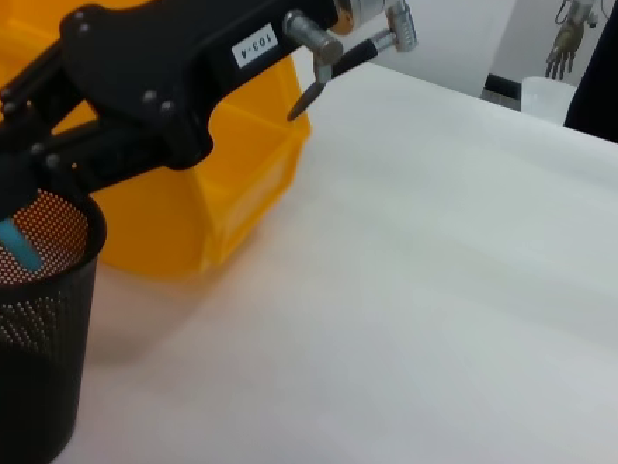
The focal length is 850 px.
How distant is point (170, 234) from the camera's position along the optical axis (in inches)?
17.52

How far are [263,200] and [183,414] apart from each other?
0.503ft

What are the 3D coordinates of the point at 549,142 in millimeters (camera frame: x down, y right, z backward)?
(-81, 219, -768)

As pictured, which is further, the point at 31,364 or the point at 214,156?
the point at 214,156

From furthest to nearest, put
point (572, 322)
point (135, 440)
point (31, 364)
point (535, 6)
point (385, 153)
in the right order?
1. point (535, 6)
2. point (385, 153)
3. point (572, 322)
4. point (135, 440)
5. point (31, 364)

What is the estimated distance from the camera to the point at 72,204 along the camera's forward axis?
0.351 metres

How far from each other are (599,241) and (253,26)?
1.350ft

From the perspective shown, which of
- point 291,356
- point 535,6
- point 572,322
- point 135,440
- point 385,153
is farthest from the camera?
point 535,6

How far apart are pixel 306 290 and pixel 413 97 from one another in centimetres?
33.3

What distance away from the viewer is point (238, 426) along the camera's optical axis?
40.6cm

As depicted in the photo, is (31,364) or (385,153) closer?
(31,364)

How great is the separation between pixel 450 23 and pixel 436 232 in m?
0.321

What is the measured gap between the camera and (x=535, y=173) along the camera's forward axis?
0.708 metres

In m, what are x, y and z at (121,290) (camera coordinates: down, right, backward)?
(0.031, -0.100, -0.467)

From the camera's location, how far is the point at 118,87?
0.301m

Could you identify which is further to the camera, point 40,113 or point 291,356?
point 291,356

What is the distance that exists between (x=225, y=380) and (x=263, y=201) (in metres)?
0.126

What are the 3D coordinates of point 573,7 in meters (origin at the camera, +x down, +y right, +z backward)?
(-0.626, 0.738, -2.357)

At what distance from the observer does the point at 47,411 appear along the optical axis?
1.138ft

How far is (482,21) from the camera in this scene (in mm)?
828

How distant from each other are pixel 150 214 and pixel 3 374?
0.462ft

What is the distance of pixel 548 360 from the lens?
1.645ft

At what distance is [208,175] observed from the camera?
0.563m
